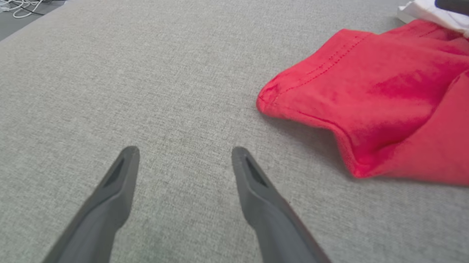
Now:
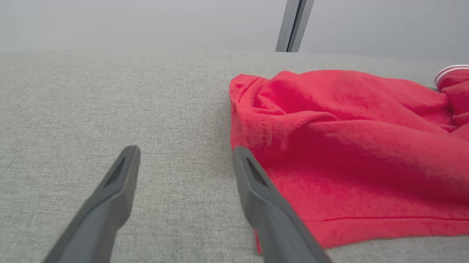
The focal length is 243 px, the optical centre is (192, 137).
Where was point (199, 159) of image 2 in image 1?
hidden
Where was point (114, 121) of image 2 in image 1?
[301, 44]
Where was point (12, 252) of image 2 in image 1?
[226, 134]
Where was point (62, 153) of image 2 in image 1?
[253, 62]
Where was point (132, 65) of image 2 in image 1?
out of view
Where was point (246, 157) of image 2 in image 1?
on the gripper
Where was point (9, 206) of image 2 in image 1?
[213, 96]
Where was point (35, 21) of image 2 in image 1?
out of view
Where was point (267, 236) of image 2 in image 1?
on the gripper
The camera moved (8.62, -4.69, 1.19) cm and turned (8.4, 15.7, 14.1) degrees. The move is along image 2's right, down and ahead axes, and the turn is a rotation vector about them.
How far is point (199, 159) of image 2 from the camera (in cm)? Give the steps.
Same point in image 1: hidden, so can't triangulate
Depth ≈ 18.5 cm
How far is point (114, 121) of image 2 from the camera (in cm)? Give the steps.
Same point in image 1: (301, 44)
Lens distortion: small
Without the rotation = (301, 44) rotated by (-8.4, -15.7, -14.1) degrees = (207, 74)
Shift in x = 207 − 114 = 93 px
Pixels from centre = 207 − 192 = 15 px
Depth = (focal length × move right − pixels from centre × move ahead) ÷ shift = (243 × 8.62 − 15 × 1.19) ÷ 93 = (2094.66 − 17.85) ÷ 93 = 2076.81 ÷ 93 = 22.3 cm
